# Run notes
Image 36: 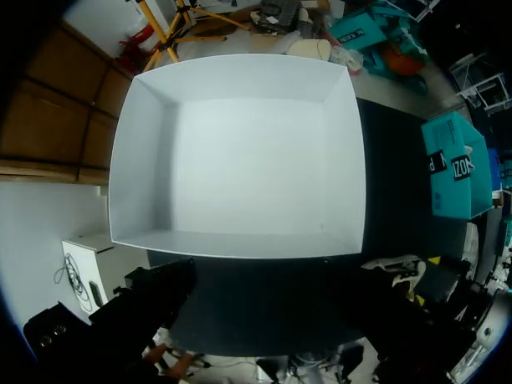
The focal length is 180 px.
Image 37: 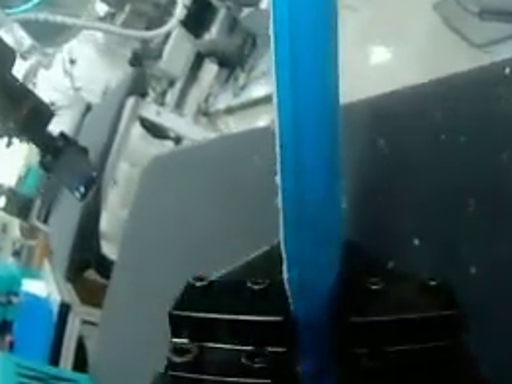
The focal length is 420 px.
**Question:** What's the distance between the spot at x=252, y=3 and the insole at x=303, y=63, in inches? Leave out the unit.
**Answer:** 74.0

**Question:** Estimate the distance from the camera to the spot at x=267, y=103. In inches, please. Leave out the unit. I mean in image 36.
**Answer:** 13.7

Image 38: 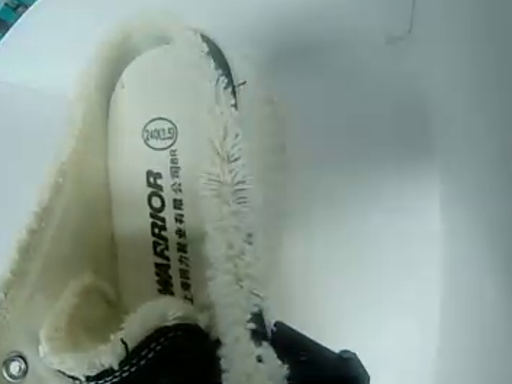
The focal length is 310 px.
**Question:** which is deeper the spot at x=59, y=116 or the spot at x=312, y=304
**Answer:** spot at x=59, y=116

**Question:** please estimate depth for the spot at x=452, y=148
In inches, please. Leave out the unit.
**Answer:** 6.4

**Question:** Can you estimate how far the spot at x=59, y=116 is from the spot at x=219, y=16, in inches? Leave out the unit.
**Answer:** 6.9

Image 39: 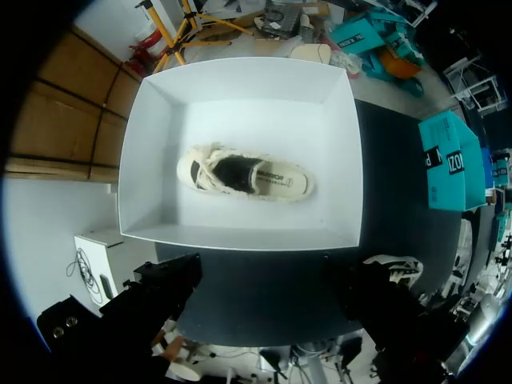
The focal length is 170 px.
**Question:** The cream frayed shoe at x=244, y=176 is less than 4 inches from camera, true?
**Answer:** no

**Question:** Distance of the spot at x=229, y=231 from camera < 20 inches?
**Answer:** yes

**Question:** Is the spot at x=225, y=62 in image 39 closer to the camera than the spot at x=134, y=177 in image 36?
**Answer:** yes

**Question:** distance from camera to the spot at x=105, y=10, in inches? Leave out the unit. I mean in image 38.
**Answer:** 5.6

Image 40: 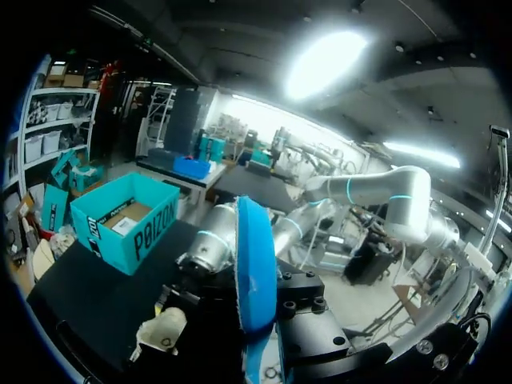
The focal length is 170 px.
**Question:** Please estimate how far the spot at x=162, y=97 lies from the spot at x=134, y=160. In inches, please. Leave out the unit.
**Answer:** 74.5

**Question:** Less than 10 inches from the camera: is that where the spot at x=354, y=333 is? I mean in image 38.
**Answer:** yes

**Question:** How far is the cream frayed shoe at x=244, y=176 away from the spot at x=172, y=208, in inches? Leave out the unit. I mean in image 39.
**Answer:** 7.8

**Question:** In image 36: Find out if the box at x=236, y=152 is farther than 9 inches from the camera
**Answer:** yes

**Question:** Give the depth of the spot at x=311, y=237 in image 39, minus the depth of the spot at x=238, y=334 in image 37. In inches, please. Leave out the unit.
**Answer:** 7.5

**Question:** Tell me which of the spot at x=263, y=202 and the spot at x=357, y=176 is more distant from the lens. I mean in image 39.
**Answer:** spot at x=263, y=202

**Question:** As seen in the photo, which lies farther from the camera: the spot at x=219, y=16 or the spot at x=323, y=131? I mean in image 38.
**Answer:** spot at x=323, y=131

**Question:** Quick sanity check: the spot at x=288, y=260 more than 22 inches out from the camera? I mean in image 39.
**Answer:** no

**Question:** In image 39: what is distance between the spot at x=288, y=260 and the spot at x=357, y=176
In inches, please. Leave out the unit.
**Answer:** 8.9

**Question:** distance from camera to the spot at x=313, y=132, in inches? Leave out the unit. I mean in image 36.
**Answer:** 13.6

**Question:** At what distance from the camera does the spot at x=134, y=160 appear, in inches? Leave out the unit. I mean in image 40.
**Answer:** 143.2

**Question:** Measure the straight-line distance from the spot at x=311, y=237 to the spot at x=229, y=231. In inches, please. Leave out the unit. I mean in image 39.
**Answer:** 5.9

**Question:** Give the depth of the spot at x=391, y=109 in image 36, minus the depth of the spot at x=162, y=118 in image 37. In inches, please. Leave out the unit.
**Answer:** -37.7

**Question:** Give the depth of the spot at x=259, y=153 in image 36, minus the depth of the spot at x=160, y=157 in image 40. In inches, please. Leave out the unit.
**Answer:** -44.6

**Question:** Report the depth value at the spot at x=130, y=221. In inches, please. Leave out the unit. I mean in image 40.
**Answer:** 22.2

